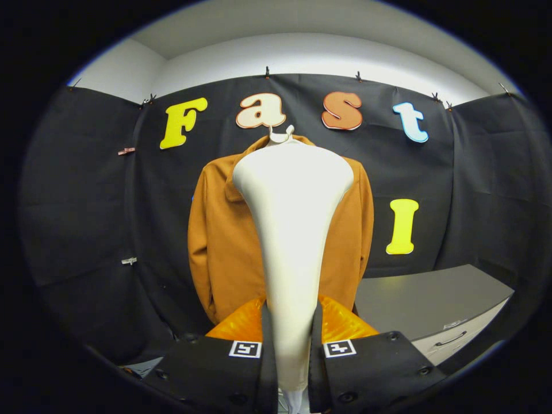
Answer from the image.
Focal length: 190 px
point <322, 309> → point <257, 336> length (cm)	5
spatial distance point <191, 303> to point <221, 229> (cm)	81
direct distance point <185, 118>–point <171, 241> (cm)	74
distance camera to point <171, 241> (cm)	84
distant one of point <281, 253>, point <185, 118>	point <185, 118>
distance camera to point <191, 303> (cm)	86
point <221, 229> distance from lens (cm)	41
